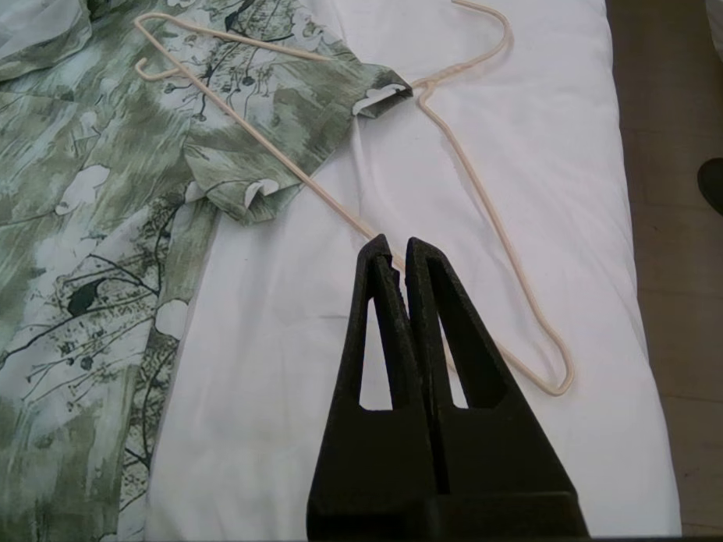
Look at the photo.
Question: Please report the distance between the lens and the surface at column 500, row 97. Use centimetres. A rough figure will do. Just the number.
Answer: 36

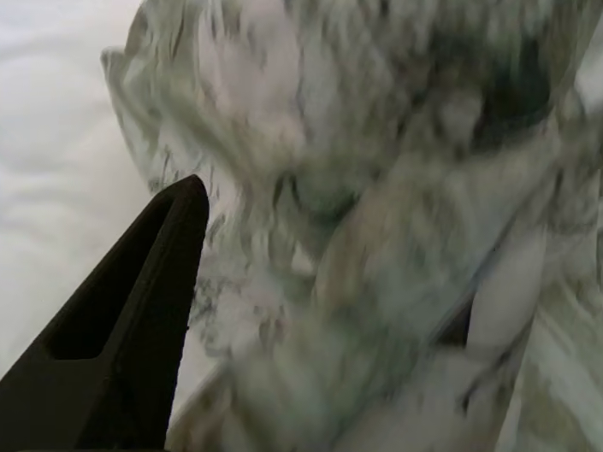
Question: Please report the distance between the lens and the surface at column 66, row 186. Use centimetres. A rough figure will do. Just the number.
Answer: 29

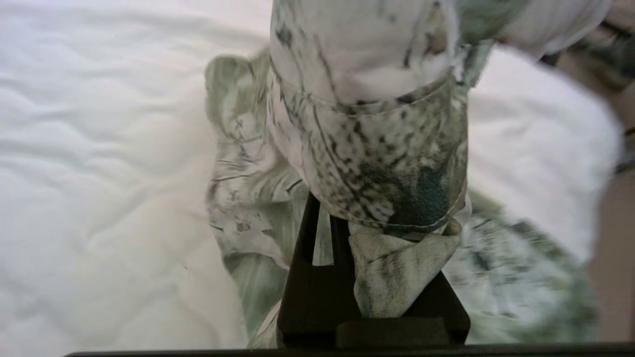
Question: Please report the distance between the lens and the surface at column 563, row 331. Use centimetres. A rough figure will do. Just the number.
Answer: 30

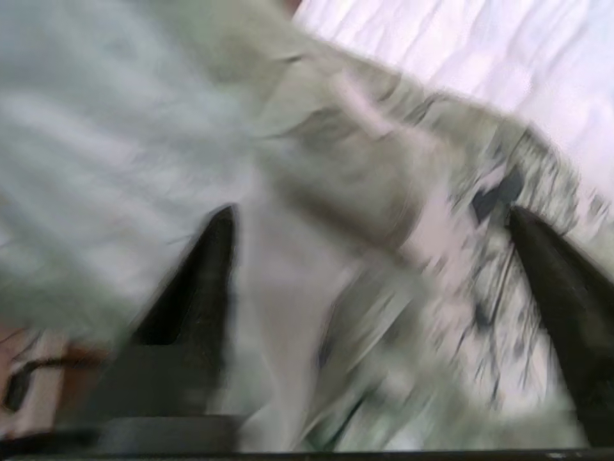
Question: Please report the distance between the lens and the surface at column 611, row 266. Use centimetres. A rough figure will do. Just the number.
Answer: 23

